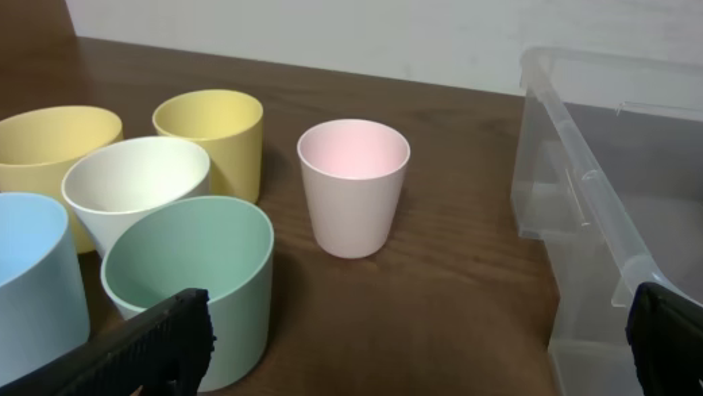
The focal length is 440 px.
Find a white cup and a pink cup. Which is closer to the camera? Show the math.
White cup: pixel (146, 172), depth ≈ 29.1 cm
Pink cup: pixel (352, 152), depth ≈ 34.2 cm
Comparison: 29.1 < 34.2
Closer to the camera: white cup
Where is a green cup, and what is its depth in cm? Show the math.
Location: (197, 245)
Endpoints: (144, 218), (267, 336)
Size in the image = √((267 − 144)² + (336 − 218)²) = 170 px
Actual size ≈ 9.3 cm
Depth = focal length × actual size / size in the image = 440 × 9.3 / 170 = 24.1 cm
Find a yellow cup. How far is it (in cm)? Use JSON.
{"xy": [33, 145], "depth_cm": 30.3}
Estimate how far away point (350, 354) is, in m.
0.265
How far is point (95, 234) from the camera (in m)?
0.237
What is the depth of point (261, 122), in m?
0.333
